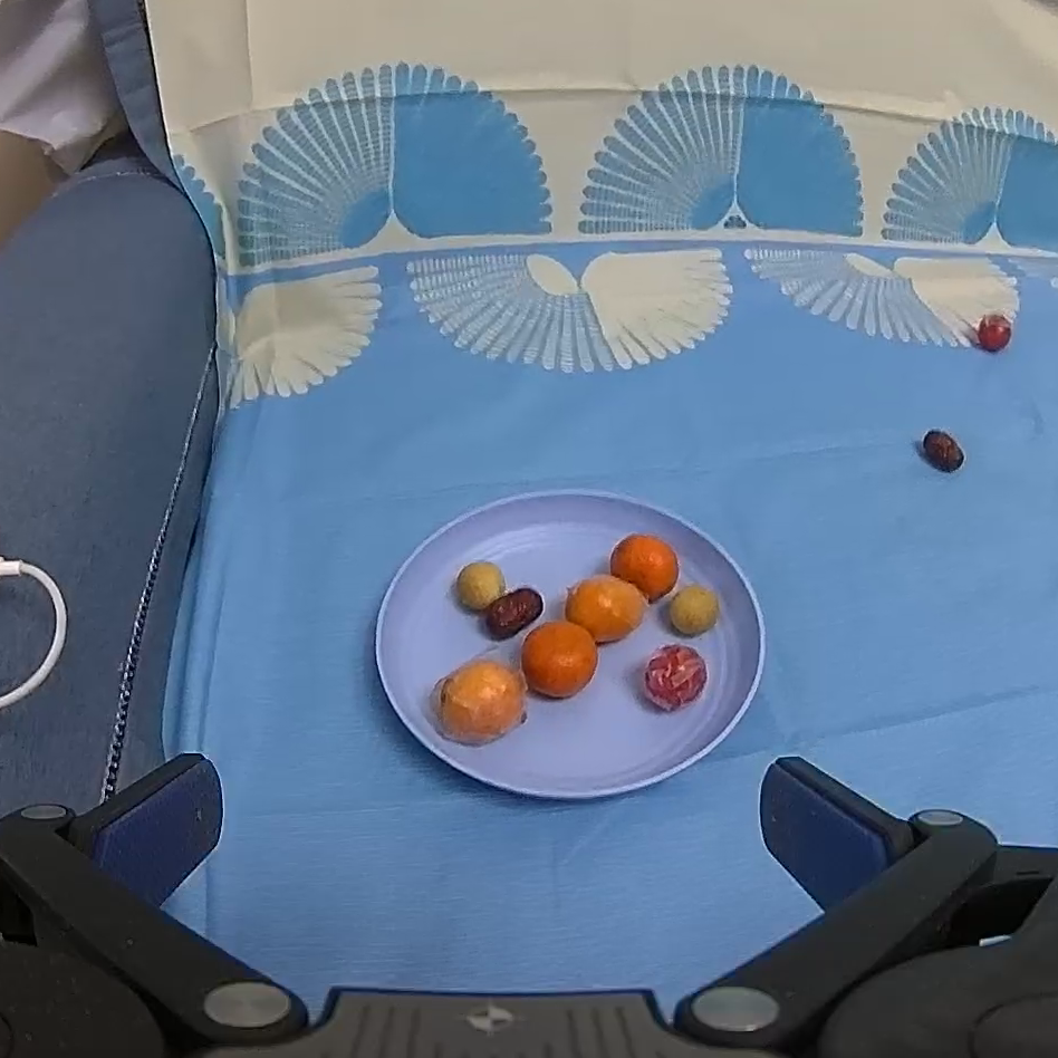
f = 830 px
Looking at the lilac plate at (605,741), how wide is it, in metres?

0.200 m.

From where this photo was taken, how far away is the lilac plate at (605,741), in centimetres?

39.6 cm.

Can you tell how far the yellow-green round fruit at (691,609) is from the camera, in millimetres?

428 mm.

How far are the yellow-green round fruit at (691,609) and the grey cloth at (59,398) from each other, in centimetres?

36.4 cm.

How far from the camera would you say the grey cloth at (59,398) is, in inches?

16.1 in.

